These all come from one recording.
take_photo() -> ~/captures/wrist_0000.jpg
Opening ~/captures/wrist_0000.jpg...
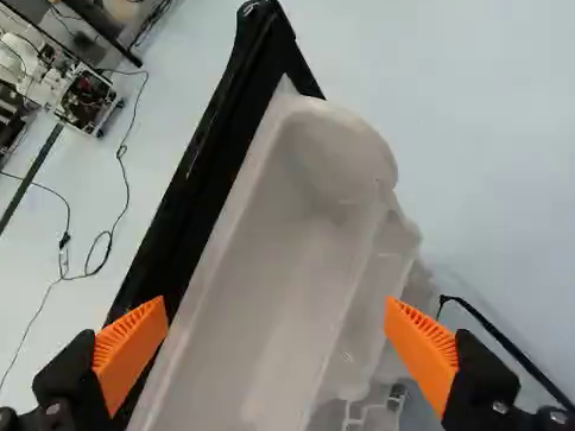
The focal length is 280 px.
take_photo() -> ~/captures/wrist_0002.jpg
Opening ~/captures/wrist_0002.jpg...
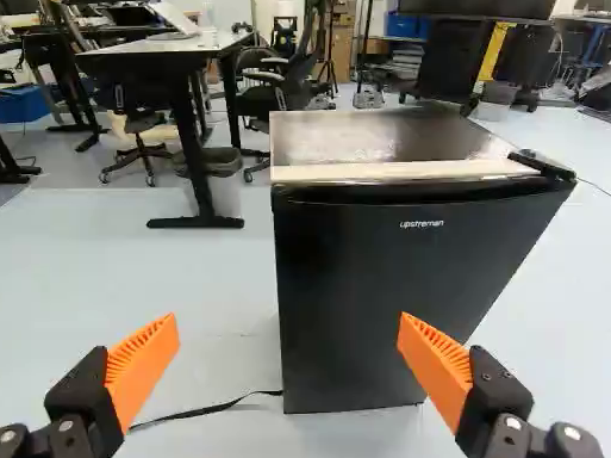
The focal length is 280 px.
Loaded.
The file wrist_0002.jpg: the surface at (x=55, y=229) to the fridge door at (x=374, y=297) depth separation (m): 1.07
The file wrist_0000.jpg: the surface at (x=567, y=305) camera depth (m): 0.65
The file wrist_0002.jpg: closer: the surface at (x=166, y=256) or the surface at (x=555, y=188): surface at (x=555, y=188)
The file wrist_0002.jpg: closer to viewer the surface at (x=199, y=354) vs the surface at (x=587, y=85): surface at (x=199, y=354)
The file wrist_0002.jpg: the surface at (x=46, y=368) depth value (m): 0.93
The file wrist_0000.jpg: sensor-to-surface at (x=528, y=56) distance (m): 0.94
